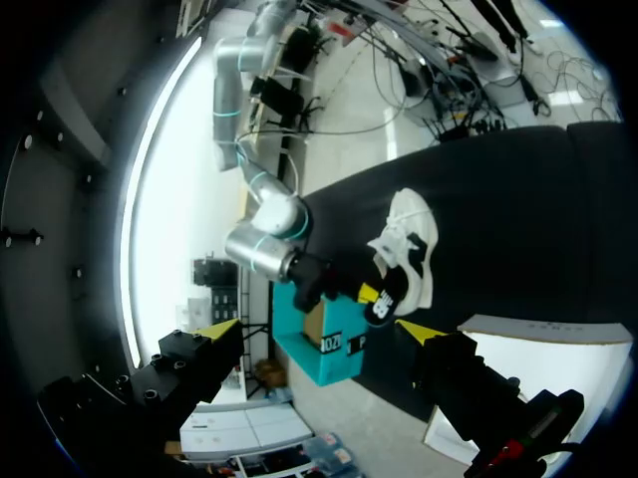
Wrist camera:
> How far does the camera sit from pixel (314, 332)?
around 83 cm
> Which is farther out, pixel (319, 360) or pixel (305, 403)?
pixel (305, 403)
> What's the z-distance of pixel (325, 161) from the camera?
around 238 cm
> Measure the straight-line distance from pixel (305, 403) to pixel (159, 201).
around 359 cm
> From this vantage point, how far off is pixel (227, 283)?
around 267 cm
